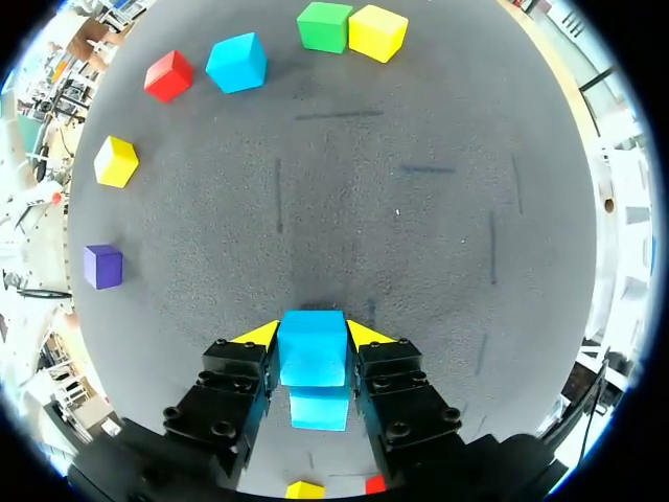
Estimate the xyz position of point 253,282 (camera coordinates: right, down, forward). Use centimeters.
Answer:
(-3.8, 2.3, 12.2)

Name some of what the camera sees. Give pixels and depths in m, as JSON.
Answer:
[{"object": "held cube", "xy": [313, 347], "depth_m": 0.086}]

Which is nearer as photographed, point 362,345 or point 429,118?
point 362,345

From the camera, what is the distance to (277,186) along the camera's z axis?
119 mm

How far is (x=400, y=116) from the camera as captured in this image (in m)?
0.11

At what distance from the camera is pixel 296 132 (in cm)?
11.7

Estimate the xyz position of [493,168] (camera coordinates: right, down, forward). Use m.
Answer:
(0.115, -0.049, 0.105)

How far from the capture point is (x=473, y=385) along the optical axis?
110 millimetres

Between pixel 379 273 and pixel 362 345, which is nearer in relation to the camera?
pixel 362 345

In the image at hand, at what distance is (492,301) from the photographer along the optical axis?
108 mm

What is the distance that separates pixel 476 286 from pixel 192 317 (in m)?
0.18

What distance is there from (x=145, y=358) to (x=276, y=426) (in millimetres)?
133

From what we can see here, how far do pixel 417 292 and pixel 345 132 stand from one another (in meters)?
0.10

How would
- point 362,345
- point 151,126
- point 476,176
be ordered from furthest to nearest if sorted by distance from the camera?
point 151,126, point 476,176, point 362,345

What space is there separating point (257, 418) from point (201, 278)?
0.10 metres

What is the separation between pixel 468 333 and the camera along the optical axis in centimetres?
11.0

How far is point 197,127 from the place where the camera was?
0.405 feet

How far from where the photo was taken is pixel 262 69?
4.37 inches
